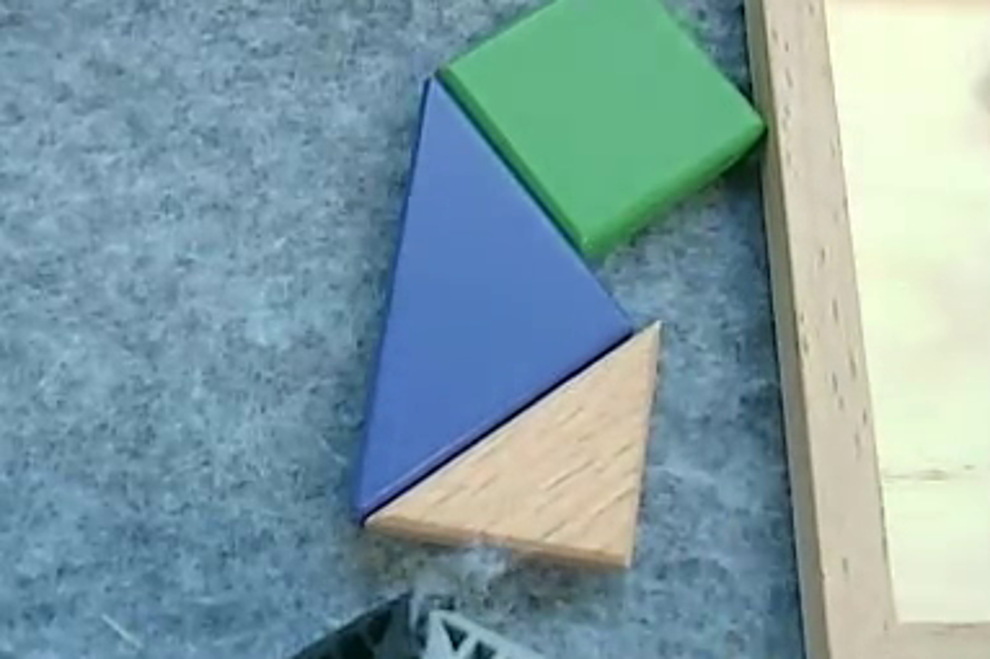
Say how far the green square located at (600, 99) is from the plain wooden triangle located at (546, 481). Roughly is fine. 5 centimetres
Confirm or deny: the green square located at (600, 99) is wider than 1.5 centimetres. yes
